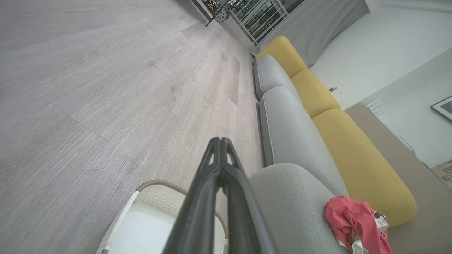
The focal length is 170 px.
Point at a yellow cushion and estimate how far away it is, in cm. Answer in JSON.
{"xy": [375, 186], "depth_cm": 112.7}
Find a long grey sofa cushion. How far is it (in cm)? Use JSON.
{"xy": [294, 144], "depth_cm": 109.7}
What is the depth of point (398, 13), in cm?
254.2
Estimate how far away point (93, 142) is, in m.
0.504
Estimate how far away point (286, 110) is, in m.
1.411
